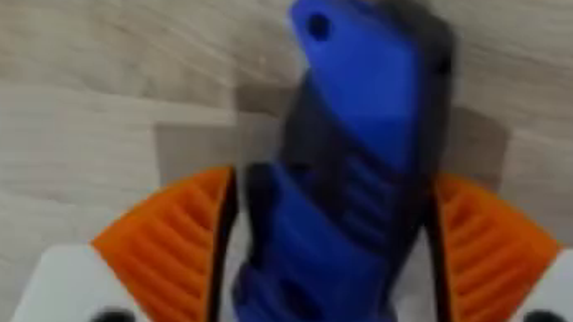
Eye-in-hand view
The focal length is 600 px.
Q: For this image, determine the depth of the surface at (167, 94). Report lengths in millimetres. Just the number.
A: 211
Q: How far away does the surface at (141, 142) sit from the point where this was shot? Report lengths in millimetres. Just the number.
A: 222
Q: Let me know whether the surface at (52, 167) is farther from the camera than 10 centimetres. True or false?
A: true
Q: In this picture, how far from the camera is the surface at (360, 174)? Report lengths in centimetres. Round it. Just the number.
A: 18
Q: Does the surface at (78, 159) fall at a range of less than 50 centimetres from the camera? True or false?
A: true
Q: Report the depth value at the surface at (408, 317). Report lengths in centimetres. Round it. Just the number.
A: 24
